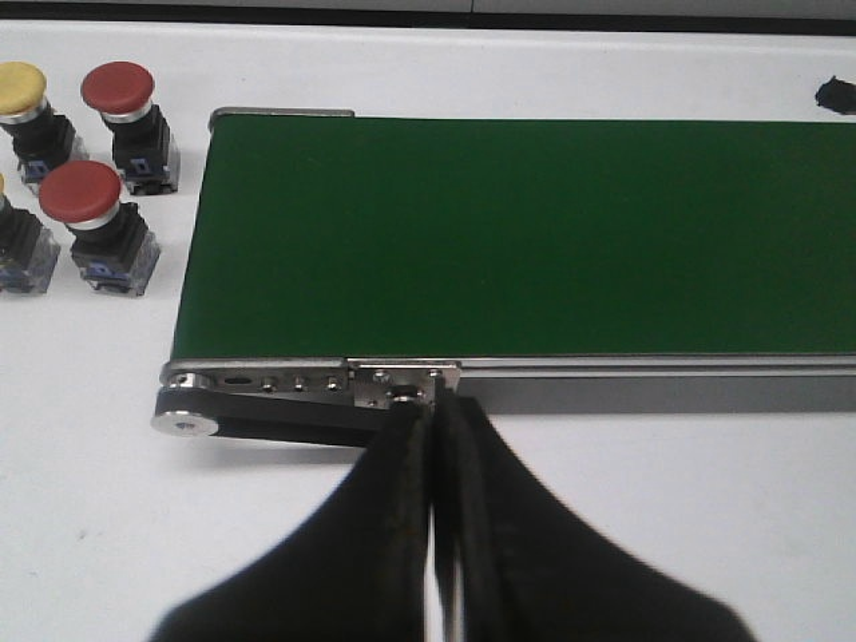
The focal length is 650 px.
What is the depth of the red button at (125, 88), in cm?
33.9
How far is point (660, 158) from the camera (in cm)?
36.6
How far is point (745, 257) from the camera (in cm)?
33.4
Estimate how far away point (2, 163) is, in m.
0.428
